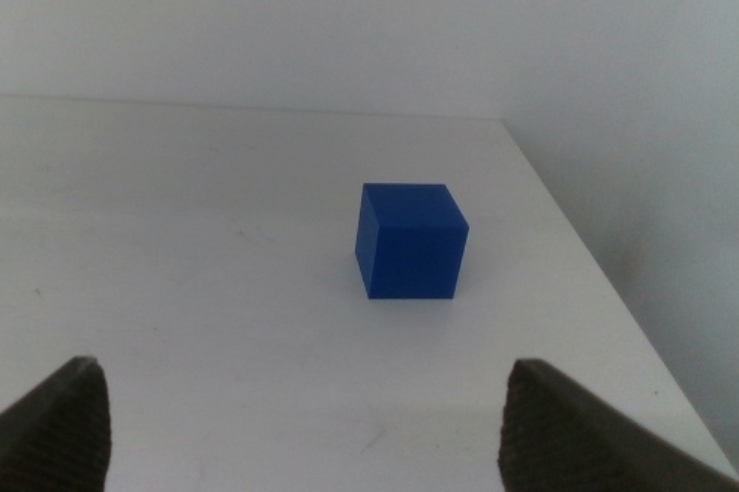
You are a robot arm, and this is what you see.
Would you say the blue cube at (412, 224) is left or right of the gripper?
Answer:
Pretty sure it's right.
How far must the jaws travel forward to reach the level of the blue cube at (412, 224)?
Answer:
Around 25.6 centimeters to go.
